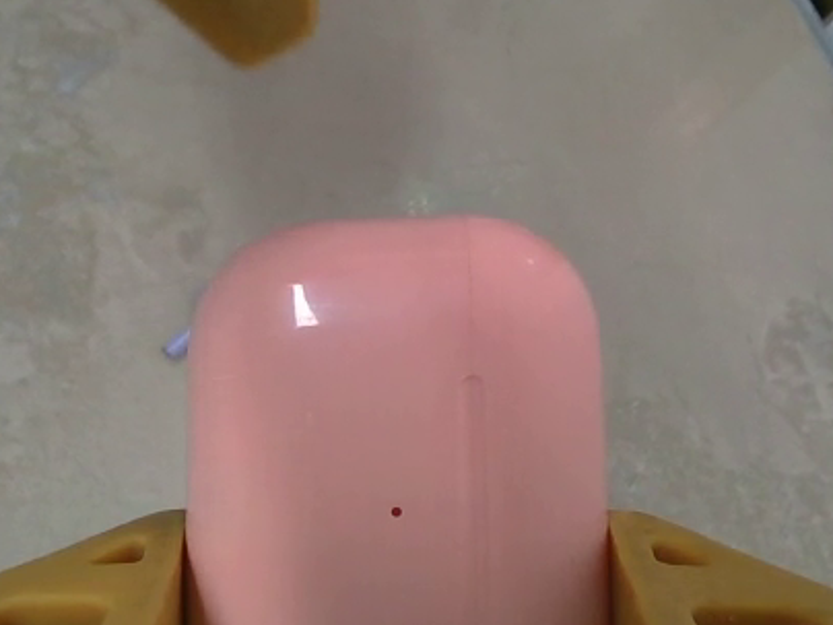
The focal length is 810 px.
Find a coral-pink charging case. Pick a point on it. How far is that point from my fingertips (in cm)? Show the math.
Where the fingertips would meet: pixel (403, 556), depth ≈ 9.4 cm
Coral-pink charging case: pixel (398, 504), depth ≈ 7.7 cm
Ahead = object depth - fingertip depth = 7.7 - 9.4 = -1.7 cm
Right of the fingertips ≈ -0.1 cm
Down from the fingertips ≈ -1.1 cm
Straight-line distance = √(ahead² + right² + down²) = √((-1.7)² + (-0.1)² + (-1.1)²) = 2.0 cm
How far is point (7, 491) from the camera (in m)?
0.237
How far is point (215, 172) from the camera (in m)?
0.321
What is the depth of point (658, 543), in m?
0.084
